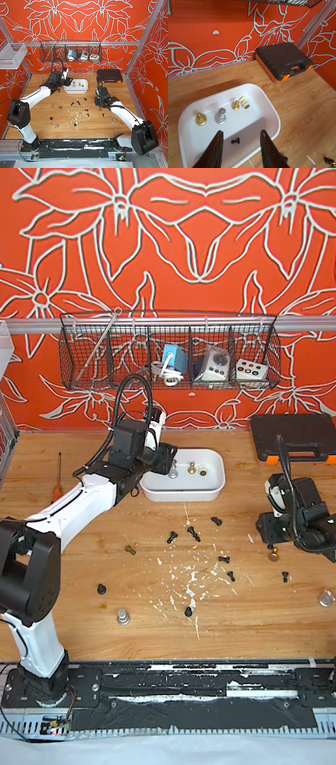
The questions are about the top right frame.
1. How far forward must the end effector still travel before its fingertips draw level with the small gold pawn seen at (235, 105)?
approximately 17.9cm
2. Is the cream knight seen at (244, 102) beyond where the jaws end up after a 8.1cm advance along their pointing direction?
yes
3. Does the TCP fall short of the white storage box seen at (257, 121) after 7cm along its heading?
yes
